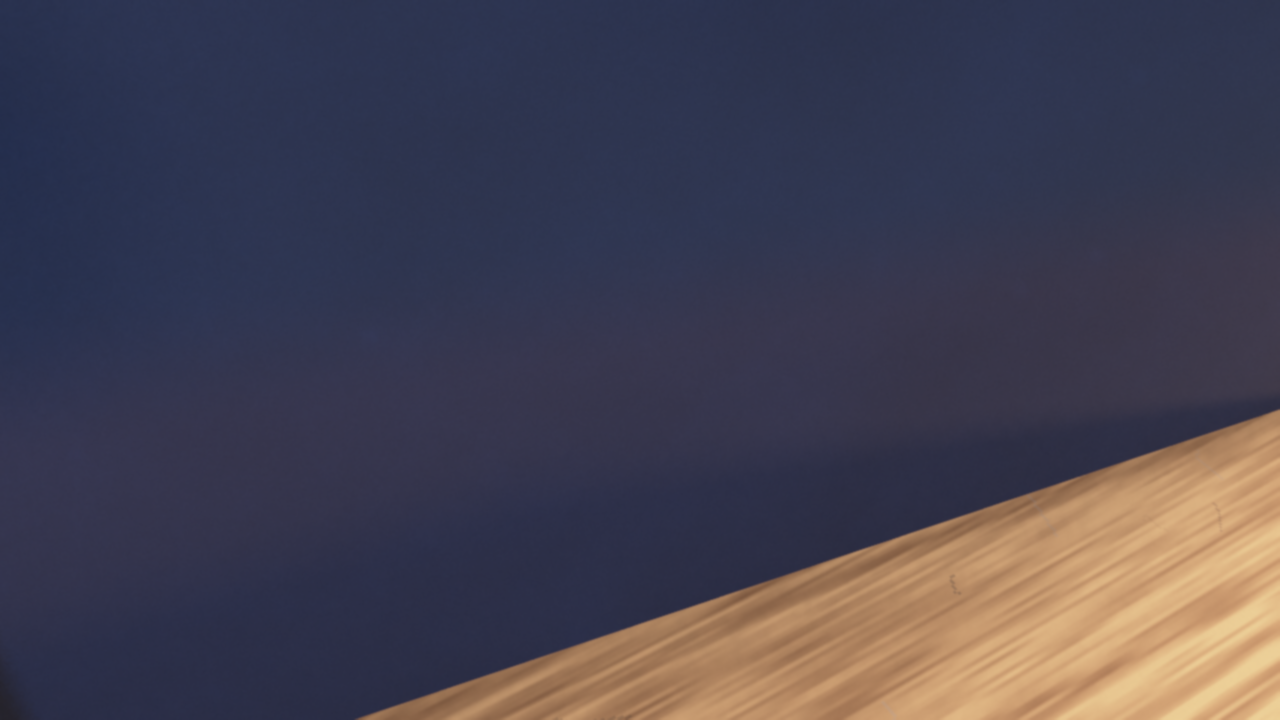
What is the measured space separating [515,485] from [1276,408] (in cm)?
19.9

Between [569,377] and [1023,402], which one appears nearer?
[569,377]

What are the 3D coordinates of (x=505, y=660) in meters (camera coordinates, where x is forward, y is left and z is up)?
(0.286, 0.027, -0.060)

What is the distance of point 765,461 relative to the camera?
0.911 ft

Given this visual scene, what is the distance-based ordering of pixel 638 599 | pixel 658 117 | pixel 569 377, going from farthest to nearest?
pixel 638 599 → pixel 569 377 → pixel 658 117

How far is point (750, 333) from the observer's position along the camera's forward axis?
0.824 feet

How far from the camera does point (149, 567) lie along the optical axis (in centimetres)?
23.0

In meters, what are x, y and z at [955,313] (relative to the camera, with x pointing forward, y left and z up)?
(0.271, -0.059, 0.009)

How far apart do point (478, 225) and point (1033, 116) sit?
3.88 inches

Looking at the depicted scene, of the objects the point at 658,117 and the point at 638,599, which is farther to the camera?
the point at 638,599

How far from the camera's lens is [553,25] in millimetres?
194

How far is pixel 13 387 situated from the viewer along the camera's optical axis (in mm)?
197

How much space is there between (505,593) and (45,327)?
0.11 metres

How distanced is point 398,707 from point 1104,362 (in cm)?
16.1

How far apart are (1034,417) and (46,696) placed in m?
0.20

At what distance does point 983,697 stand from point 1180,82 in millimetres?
123

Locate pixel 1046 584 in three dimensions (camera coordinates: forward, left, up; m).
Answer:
(0.308, -0.087, -0.048)

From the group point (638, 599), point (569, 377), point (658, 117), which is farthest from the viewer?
point (638, 599)

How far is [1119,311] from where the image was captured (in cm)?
29.3

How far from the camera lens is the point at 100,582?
0.23 meters

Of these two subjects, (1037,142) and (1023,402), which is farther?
(1023,402)

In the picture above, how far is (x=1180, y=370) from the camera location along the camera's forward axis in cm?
31.8

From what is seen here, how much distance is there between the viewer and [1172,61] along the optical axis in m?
0.25
